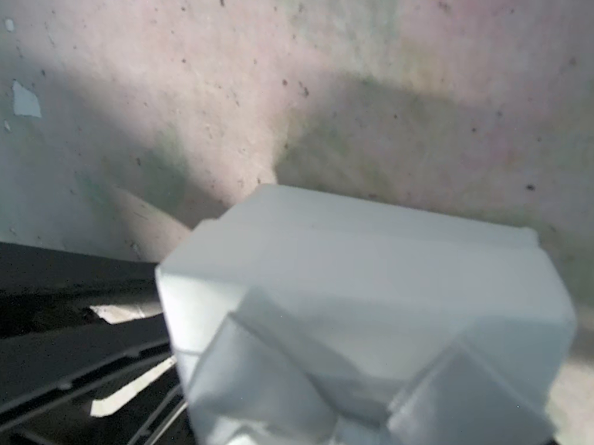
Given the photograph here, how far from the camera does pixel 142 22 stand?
11.4 cm

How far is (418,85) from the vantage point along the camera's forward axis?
8.5cm

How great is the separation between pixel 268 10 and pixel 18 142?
0.413ft

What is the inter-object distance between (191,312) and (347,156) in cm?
5.2

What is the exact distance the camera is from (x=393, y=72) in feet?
0.285

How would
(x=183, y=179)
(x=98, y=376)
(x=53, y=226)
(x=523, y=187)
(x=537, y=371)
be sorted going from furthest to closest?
(x=53, y=226)
(x=183, y=179)
(x=98, y=376)
(x=523, y=187)
(x=537, y=371)

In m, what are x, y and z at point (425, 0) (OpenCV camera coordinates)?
(0.027, -0.043, 0.077)

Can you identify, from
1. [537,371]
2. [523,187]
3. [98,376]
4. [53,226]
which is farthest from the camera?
[53,226]

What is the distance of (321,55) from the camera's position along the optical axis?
0.093m

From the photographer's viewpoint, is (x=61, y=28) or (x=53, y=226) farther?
(x=53, y=226)

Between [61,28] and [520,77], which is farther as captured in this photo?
[61,28]

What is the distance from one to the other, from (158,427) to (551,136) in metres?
0.128

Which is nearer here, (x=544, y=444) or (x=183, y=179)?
(x=544, y=444)

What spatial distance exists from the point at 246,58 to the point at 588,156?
0.083 m

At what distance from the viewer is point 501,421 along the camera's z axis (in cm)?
6.5

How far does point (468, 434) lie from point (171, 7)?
115mm

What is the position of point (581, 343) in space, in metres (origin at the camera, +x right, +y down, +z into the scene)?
(0.071, 0.028, 0.094)

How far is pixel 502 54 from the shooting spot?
7.5 cm

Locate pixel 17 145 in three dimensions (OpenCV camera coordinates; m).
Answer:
(-0.109, -0.029, 0.169)

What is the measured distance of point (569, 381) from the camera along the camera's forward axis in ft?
0.328

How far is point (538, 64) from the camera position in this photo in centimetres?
7.3

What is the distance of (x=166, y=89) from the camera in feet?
0.395

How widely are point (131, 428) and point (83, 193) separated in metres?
0.083
